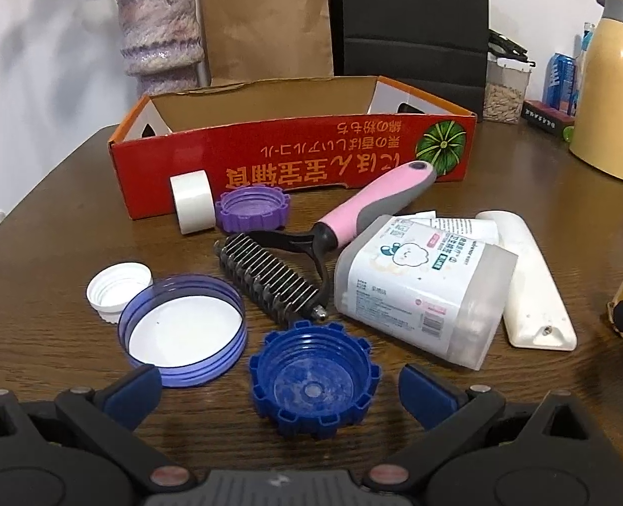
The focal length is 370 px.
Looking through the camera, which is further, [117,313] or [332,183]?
[332,183]

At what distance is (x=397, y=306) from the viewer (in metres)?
0.166

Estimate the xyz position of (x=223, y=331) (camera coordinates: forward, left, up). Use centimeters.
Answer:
(18.1, 4.4, -3.9)

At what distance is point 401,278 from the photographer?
0.540 ft

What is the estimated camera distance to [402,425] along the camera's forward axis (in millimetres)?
147

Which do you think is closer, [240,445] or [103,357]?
[240,445]

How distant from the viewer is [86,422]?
6.8 cm

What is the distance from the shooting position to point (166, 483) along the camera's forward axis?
0.172ft

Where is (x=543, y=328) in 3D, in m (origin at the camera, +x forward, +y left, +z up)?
(0.177, -0.130, -0.040)

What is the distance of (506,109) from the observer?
0.594 meters

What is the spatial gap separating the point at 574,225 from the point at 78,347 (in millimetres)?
417

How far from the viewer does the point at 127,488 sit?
0.157 feet

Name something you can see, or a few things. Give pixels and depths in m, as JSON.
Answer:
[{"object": "purple-rimmed lid", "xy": [181, 329], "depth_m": 0.184}, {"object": "cotton swab box", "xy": [425, 292], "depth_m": 0.158}, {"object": "purple cap", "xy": [251, 204], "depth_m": 0.266}, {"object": "white cap", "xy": [117, 290], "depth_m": 0.193}, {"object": "pink-handled comb", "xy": [308, 251], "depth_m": 0.217}, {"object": "red cardboard box", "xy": [293, 161], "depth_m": 0.300}]

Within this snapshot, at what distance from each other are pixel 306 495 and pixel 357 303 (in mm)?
132

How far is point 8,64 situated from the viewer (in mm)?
499

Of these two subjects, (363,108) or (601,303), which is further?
(363,108)

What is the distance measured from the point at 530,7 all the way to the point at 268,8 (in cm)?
55.5

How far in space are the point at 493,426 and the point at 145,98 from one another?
0.478 metres
